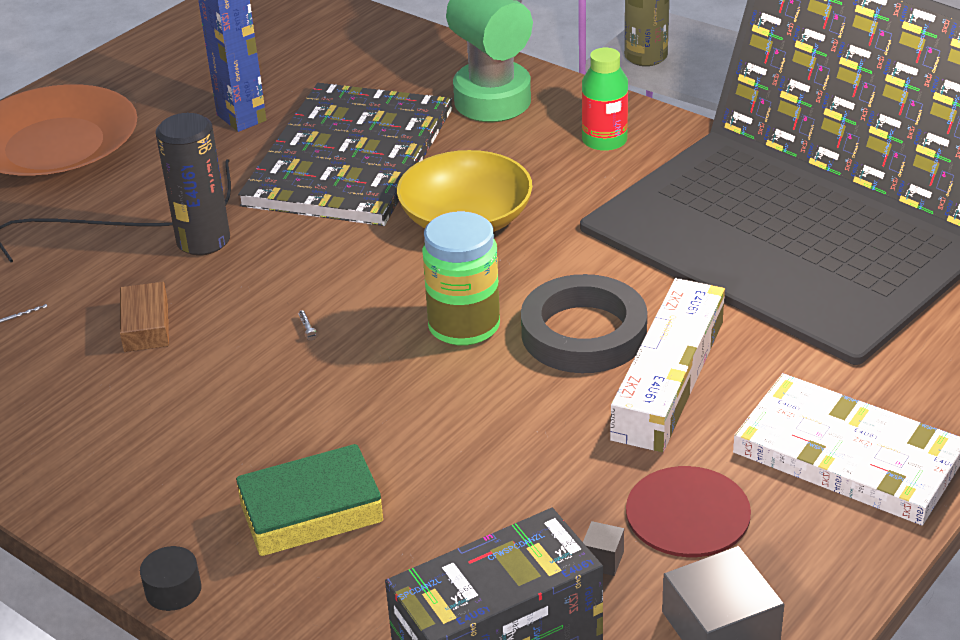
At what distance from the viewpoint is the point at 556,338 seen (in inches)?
57.78

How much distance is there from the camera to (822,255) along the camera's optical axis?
1.57m

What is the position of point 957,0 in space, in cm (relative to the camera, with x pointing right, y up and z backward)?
(61.7, 41.3, -216.2)

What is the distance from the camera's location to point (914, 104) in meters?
1.59

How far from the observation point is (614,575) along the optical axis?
127.6 cm

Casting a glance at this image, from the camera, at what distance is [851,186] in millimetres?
1649

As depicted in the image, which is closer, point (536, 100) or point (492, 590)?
point (492, 590)

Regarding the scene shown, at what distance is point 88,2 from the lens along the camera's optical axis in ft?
11.43

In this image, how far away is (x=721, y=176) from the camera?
5.501ft

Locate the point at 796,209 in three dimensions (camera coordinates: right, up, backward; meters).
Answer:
(0.307, 0.107, -1.626)

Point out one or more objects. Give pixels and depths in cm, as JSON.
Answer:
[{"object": "jar", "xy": [461, 278], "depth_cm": 144.9}, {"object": "cap", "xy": [170, 578], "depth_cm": 125.9}]

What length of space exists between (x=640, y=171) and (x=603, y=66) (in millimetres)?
113

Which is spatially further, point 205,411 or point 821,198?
point 821,198

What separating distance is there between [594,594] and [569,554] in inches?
1.35

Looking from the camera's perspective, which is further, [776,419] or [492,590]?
[776,419]

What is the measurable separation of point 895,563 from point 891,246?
1.304 feet

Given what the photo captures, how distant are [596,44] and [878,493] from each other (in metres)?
2.06

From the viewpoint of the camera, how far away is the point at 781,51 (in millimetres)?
1677
